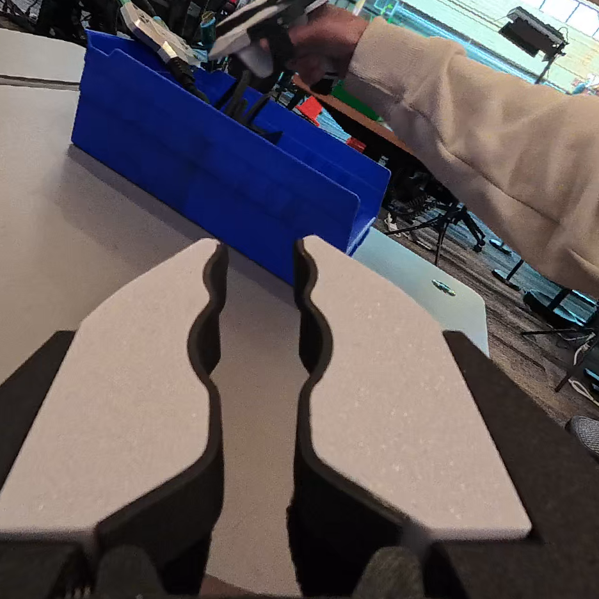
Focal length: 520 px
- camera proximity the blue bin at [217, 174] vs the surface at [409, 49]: the blue bin at [217, 174]
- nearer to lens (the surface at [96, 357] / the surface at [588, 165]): the surface at [96, 357]
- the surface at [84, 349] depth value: 3.5 inches
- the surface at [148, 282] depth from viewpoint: 4.1 inches
